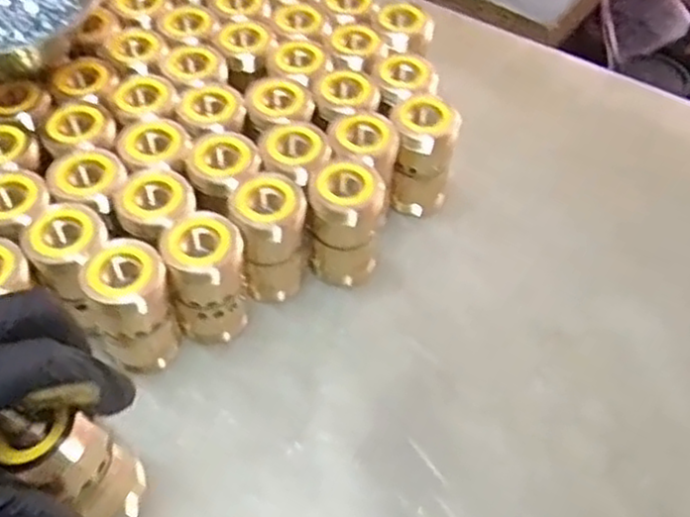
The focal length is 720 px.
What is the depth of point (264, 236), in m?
0.40
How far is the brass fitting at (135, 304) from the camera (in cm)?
38.7
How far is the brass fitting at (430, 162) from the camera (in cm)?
46.3
